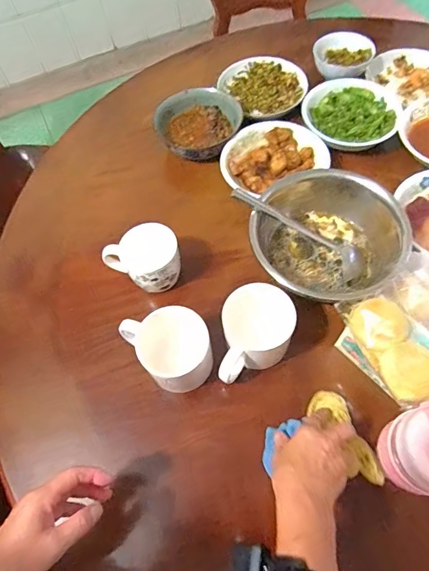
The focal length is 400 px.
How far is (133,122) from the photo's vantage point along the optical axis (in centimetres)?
83.1

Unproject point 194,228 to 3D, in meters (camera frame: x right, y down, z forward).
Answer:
(-0.036, -0.099, 0.699)

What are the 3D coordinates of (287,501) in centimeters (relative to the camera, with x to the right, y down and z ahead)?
(6.8, 20.2, 37.3)

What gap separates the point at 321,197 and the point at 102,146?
0.46 meters

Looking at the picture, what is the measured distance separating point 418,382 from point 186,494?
1.017 feet

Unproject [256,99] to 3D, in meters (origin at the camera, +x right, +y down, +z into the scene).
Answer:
(0.085, -0.377, 0.809)

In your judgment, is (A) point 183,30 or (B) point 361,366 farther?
(A) point 183,30

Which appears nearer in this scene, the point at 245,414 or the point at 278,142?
the point at 245,414

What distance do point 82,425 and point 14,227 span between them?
1.249ft

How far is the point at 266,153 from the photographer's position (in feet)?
2.42

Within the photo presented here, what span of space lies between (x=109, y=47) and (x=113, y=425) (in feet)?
8.16

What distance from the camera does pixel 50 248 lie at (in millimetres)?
691

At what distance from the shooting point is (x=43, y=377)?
1.897 ft

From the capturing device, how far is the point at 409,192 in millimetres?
659

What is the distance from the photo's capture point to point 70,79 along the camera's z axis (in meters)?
2.05

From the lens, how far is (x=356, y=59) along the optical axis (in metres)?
0.80

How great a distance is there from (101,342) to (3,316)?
0.16 m

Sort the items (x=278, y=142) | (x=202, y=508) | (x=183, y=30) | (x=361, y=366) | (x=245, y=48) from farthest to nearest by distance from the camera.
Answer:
(x=183, y=30)
(x=245, y=48)
(x=278, y=142)
(x=361, y=366)
(x=202, y=508)

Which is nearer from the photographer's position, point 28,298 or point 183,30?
point 28,298

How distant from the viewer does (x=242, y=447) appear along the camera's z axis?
0.51 m

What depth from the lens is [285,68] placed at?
831 millimetres

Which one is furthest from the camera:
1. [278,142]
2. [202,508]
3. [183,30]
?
[183,30]

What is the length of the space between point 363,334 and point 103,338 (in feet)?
1.21
